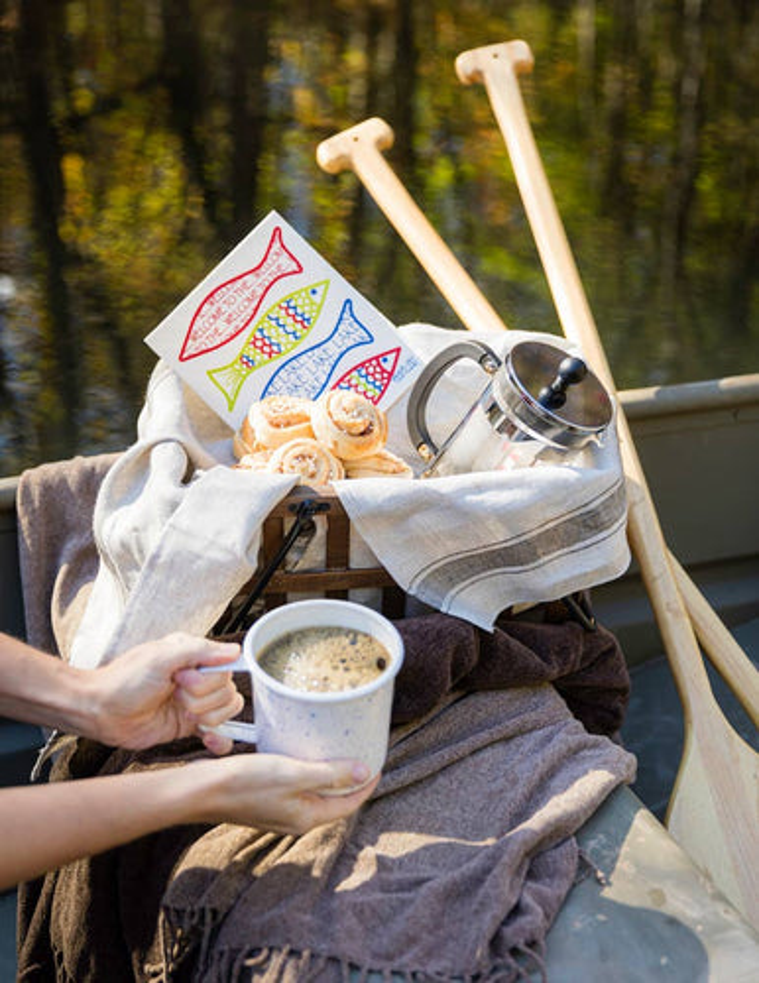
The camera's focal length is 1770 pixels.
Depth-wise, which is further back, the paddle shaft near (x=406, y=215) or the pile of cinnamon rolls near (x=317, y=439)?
The paddle shaft.
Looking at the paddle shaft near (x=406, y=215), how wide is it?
3.0 cm.
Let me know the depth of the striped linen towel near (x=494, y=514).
128.3 cm.
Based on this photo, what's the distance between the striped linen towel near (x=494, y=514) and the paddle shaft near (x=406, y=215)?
49.7 cm.
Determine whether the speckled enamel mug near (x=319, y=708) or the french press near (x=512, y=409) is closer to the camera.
The speckled enamel mug.
